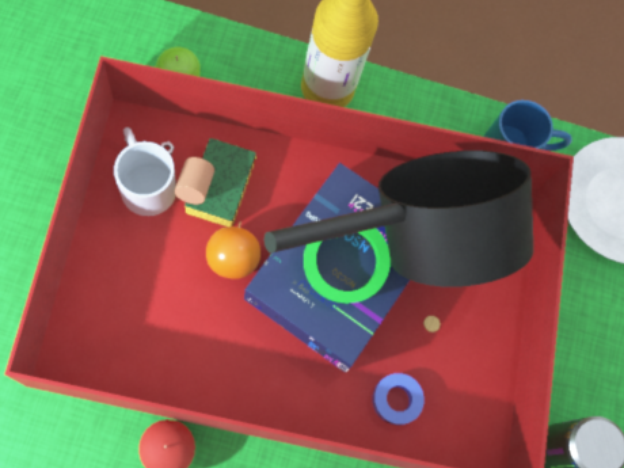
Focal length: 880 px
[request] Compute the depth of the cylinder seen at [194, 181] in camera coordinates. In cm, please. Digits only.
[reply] 108.1
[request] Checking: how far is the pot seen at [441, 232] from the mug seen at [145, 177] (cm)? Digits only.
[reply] 42.1
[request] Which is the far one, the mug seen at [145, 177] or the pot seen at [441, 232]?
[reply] mug
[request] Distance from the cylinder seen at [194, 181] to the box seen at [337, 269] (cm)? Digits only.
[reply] 20.7
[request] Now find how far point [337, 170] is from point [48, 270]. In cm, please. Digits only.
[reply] 37.8
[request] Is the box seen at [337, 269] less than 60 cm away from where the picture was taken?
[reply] no
